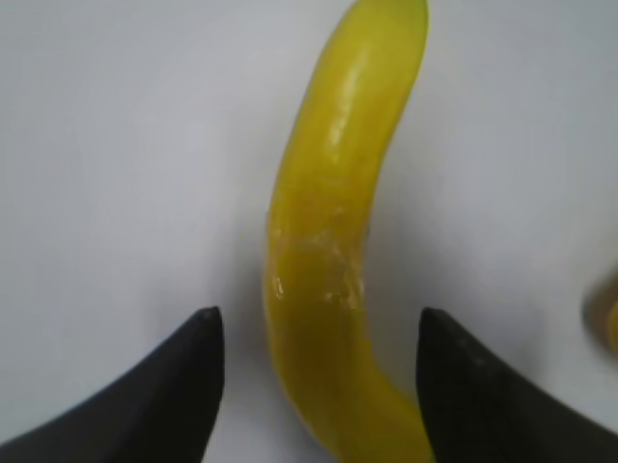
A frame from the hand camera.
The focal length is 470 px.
Which is the far one, the point at (454, 395) or the point at (340, 15)?
Answer:
The point at (340, 15)
Estimate the camera's range to the point at (100, 412). In millimetres, please.
Answer:
76 mm
What depth would a depth sensor at the camera report for the point at (566, 125) in millimetres?
Answer:
165 mm
